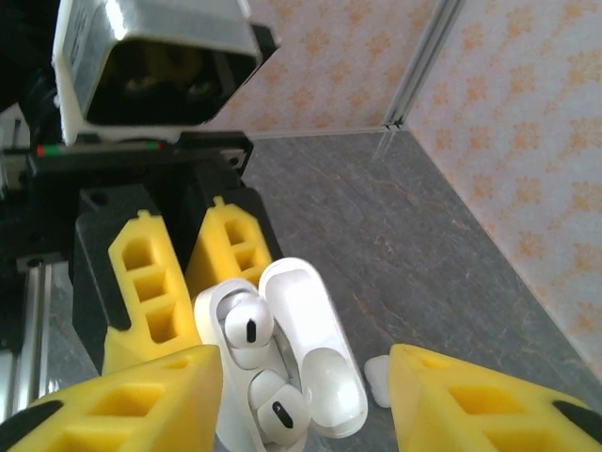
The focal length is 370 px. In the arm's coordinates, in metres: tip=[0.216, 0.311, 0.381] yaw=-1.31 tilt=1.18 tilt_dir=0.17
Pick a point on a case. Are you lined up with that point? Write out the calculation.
Case: at (308, 352)
Where the gripper would land if it went straight down: (287, 393)
Gap right in the image ≈ 0.005 m
Gap up in the image ≈ 0.012 m
Image right, in the arm's axes = (cos(yaw), sin(yaw)) = (cos(-1.31), sin(-1.31)) = (0.258, -0.966)
Image up, in the arm's axes = (-sin(yaw), cos(yaw)) = (0.966, 0.258)
Move = gap right × image right + gap up × image up = 0.005 × (0.258, -0.966) + 0.012 × (0.966, 0.258) = (0.013, -0.002) m
New position = tip + move = (0.216, 0.311) + (0.013, -0.002) = (0.229, 0.309) m
Distance to move = √(0.013² + (-0.002)²) = 0.013 m
Lined up (within 0.02 m)? 0.013 < 0.02, so yes
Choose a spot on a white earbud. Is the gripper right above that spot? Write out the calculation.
White earbud: at (280, 409)
Where the gripper would land if it went straight down: (287, 393)
Gap right in the image ≈ -0.002 m
Gap up in the image ≈ -0.005 m
Image right, in the arm's axes = (cos(yaw), sin(yaw)) = (cos(-1.31), sin(-1.31)) = (0.258, -0.966)
Image up, in the arm's axes = (-sin(yaw), cos(yaw)) = (0.966, 0.258)
Move = gap right × image right + gap up × image up = -0.002 × (0.258, -0.966) + (-0.005) × (0.966, 0.258) = (-0.005, 0.001) m
New position = tip + move = (0.216, 0.311) + (-0.005, 0.001) = (0.211, 0.312) m
Distance to move = √((-0.005)² + 0.001²) = 0.005 m
Lined up (within 0.02 m)? 0.005 < 0.02, so yes
